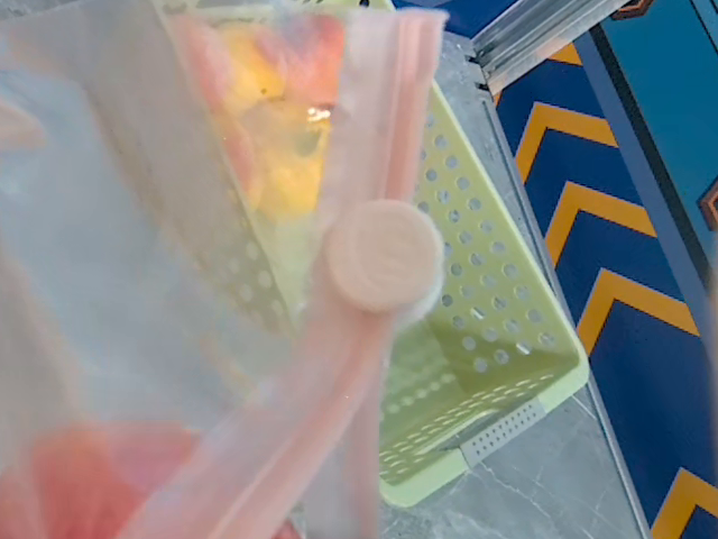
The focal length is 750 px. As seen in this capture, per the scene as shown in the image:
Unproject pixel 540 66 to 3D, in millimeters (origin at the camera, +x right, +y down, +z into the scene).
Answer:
(156, -183, 842)

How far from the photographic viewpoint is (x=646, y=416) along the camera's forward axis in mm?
758

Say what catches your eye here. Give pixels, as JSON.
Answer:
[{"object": "round slider", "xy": [386, 256]}]

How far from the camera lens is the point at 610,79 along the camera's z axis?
799 mm

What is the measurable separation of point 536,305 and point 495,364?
0.046 m

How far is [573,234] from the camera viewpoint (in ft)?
2.658

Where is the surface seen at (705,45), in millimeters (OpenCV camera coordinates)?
(258, -170, 754)

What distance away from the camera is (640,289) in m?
0.770

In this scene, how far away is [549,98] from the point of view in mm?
836

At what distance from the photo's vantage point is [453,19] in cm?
81.3

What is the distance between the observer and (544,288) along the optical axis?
538mm

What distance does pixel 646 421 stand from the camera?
757mm
